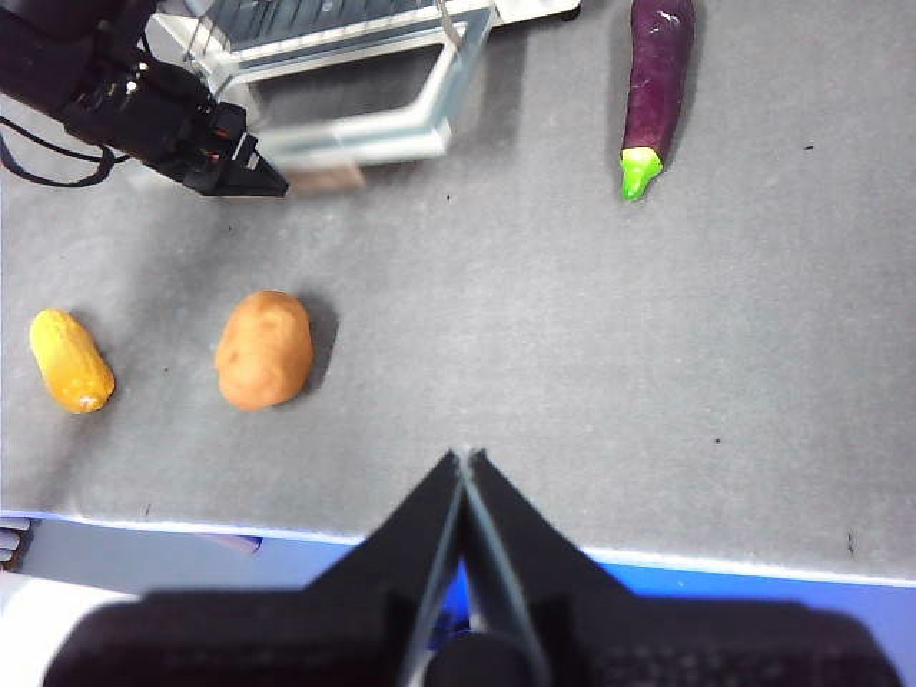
the potato at [265, 354] horizontal side vs hand ... left
the eggplant at [660, 22] horizontal side vs hand ... right
distance from camera to the potato at [265, 354] ... 0.442 metres
the eggplant at [660, 22] depth (from camera) ... 0.433 metres
